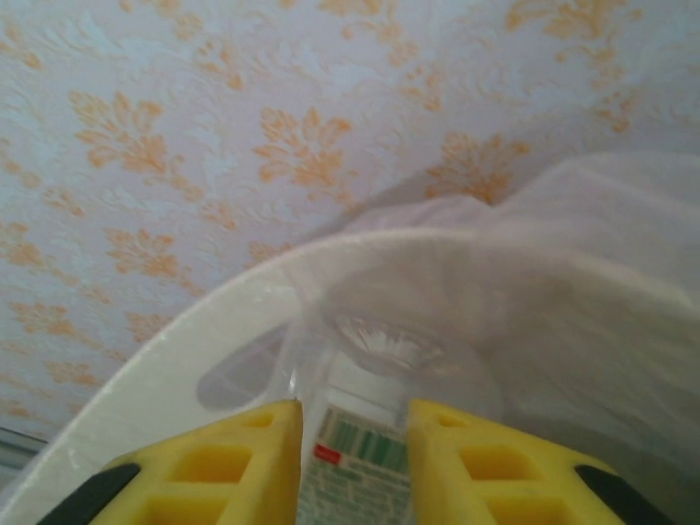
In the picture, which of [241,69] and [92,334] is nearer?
[241,69]

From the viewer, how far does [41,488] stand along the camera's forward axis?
0.519 feet

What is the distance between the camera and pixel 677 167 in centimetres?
22.2

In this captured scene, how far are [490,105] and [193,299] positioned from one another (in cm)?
24.6

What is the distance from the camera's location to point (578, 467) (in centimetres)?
6.3

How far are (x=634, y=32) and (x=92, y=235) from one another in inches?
12.50

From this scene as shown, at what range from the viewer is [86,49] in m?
0.192

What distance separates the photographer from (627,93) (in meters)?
0.197

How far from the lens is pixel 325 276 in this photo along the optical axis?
0.132 m

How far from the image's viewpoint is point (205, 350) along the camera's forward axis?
0.167 meters

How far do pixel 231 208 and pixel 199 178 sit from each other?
0.083 feet

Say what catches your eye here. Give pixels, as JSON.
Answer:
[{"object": "clear bottle", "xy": [377, 350]}]

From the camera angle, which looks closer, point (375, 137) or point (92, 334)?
point (375, 137)

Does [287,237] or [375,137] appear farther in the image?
[287,237]

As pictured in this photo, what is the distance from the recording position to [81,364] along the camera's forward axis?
407mm

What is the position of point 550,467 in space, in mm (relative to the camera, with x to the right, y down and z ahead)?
(29, 31, 63)

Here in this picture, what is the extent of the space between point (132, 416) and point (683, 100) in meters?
0.280

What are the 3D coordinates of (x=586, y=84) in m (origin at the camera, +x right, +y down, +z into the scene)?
(0.107, -0.080, 0.194)
